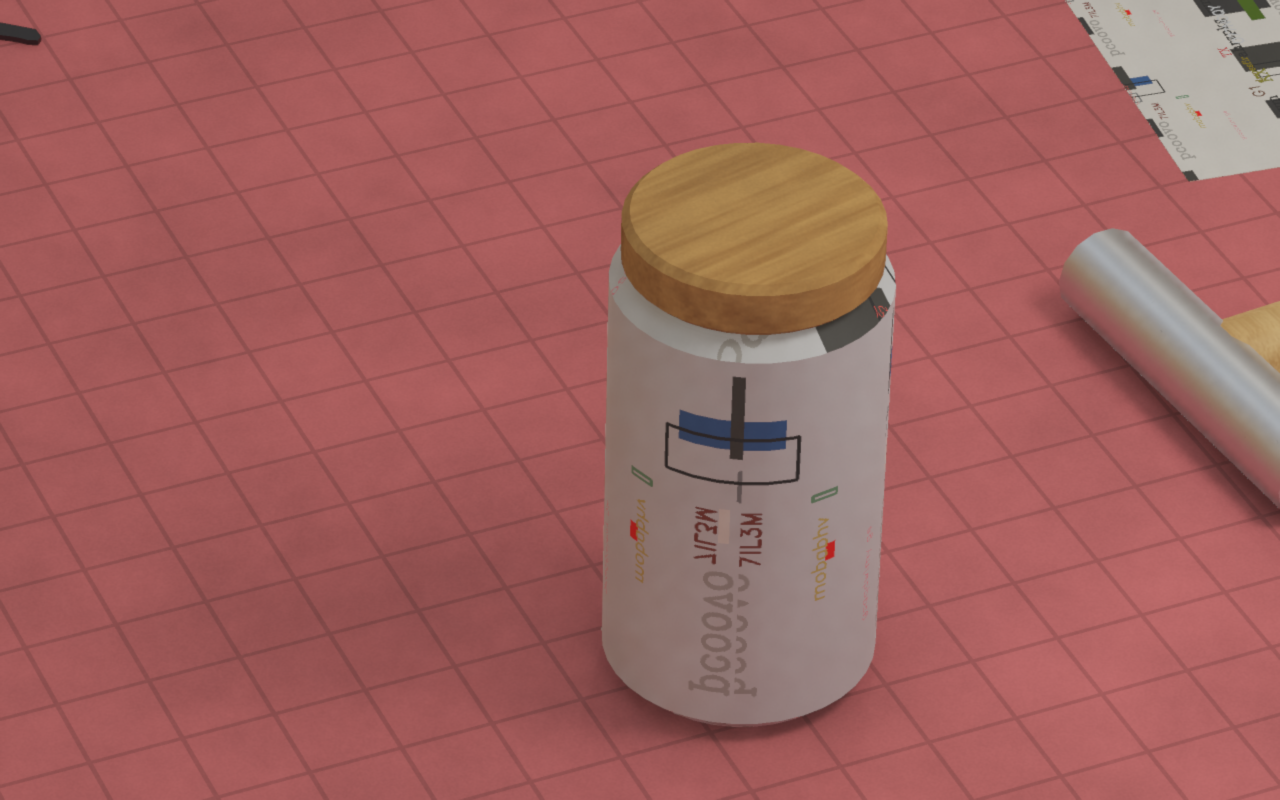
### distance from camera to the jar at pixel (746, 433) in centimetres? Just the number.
136

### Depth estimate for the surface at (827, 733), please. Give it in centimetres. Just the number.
142

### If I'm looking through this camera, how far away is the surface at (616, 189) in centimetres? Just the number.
162

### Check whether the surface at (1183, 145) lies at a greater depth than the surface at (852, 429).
yes

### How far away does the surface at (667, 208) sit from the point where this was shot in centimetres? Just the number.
136

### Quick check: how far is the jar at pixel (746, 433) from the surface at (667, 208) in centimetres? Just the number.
6

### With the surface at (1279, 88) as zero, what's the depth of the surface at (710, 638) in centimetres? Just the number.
-27

